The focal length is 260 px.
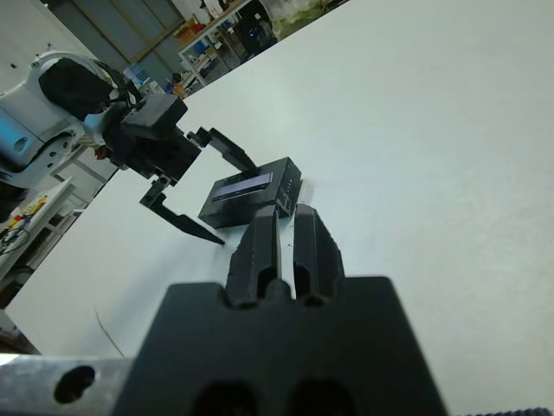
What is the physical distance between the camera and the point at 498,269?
0.129 metres

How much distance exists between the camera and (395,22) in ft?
1.194

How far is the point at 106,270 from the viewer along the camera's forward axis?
408mm

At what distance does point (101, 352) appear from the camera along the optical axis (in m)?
0.281

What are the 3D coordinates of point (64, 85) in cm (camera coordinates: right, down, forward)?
(-18.5, -11.4, 20.9)

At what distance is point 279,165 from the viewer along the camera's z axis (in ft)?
0.833

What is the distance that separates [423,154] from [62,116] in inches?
12.05

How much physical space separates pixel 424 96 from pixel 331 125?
0.097 m

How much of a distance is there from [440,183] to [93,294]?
466 millimetres

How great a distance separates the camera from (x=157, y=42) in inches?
152.91

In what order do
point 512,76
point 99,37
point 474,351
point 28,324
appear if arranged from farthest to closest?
1. point 99,37
2. point 28,324
3. point 512,76
4. point 474,351

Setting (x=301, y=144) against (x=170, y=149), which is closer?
(x=170, y=149)

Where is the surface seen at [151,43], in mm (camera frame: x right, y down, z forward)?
(-2044, -2706, 3852)

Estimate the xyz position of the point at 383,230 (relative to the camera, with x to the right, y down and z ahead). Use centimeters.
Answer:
(6.8, 0.5, 17.9)

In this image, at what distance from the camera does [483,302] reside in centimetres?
12.5

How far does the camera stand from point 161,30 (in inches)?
154.82

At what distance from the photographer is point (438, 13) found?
31.3cm

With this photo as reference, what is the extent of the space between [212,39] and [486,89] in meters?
4.190

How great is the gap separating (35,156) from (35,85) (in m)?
0.059

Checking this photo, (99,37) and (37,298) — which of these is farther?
(99,37)

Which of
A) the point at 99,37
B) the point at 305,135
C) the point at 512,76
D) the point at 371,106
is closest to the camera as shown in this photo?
the point at 512,76

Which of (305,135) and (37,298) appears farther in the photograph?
(37,298)

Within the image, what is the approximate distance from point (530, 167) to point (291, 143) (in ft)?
0.757
